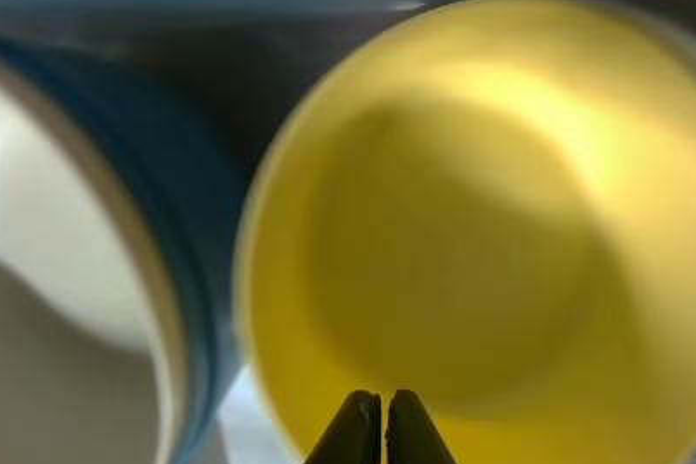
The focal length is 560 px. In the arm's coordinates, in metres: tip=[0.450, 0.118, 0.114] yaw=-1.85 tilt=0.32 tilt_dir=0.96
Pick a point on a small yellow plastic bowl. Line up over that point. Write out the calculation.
Small yellow plastic bowl: at (523, 229)
Where the gripper would land: (461, 262)
Offset right in the image: about 0.017 m
Offset up in the image: about 0.010 m
Image right, in the arm's axes = (cos(yaw), sin(yaw)) = (cos(-1.85), sin(-1.85)) = (-0.276, -0.961)
Image up, in the arm's axes = (-sin(yaw), cos(yaw)) = (0.961, -0.276)
Move = offset right * image right + offset up * image up = 0.017 * (-0.276, -0.961) + 0.010 * (0.961, -0.276) = (0.005, -0.019) m
New position = tip + move = (0.450, 0.118) + (0.005, -0.019) = (0.455, 0.099) m
Distance to move = sqrt(0.005^2 + (-0.019)^2) = 0.01965 m
Lined up before the move (within 0.02 m)? 0.01965 < 0.02, so yes
